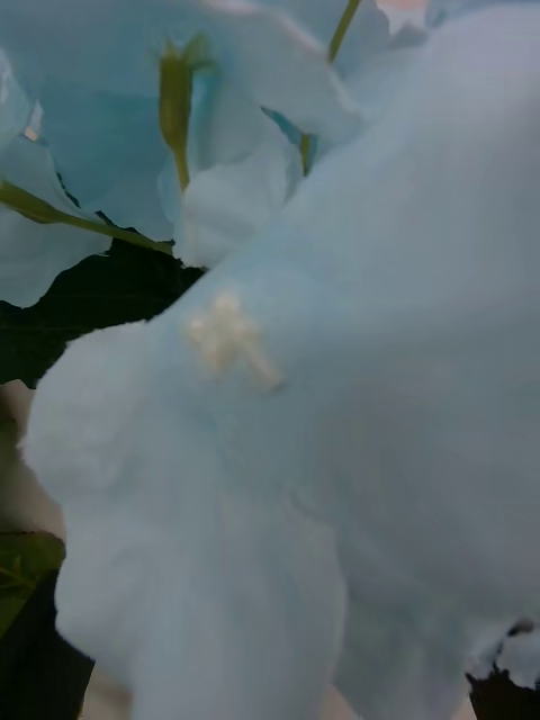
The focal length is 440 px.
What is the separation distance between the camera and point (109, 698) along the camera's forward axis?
14.5 centimetres
